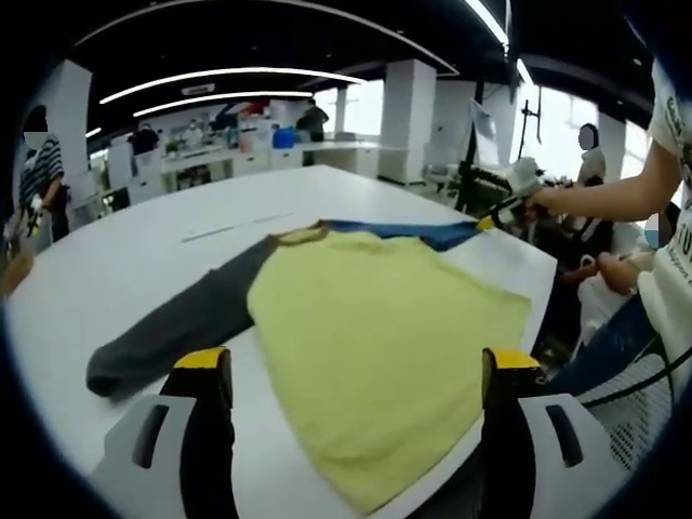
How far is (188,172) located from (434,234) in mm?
4957

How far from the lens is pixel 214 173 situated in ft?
12.410

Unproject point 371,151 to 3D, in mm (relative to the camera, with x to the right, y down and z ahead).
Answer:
(222, -1472, 3049)

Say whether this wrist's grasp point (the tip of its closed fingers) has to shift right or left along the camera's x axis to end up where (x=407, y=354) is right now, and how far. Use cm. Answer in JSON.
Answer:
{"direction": "right", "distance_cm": 5.8}

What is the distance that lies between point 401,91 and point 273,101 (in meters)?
3.606

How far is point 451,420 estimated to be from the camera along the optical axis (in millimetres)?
157

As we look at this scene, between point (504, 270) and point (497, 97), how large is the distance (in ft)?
15.697

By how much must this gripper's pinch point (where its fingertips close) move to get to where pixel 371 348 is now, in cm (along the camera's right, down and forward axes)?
(1.9, 5.0, 10.9)

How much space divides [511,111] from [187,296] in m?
5.015

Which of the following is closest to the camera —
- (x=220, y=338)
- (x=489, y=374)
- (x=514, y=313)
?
(x=489, y=374)

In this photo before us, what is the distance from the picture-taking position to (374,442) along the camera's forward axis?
14.2 cm

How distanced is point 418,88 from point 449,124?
108.7cm

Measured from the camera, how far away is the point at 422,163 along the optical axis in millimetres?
4077

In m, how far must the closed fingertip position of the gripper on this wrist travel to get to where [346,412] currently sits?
0.097

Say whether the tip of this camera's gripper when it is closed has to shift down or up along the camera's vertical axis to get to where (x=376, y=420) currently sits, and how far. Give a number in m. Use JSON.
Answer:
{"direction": "down", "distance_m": 0.092}

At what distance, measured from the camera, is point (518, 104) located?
278.8cm

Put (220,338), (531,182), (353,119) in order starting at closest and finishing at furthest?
(220,338)
(531,182)
(353,119)

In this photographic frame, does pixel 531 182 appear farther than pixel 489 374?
Yes

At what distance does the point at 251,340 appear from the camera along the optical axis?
22.8cm

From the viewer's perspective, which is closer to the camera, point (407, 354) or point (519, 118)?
point (407, 354)

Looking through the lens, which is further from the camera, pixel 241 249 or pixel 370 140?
pixel 370 140

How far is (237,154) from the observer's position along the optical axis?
1.979 meters

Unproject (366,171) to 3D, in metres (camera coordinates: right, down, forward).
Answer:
(0.145, -1.193, 3.127)

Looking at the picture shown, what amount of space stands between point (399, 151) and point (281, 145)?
2.281 meters

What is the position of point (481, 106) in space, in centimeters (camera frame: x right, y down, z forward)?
(47.5, -56.1, 63.8)

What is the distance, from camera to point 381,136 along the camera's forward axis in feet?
13.823

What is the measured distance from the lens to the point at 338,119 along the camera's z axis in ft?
17.314
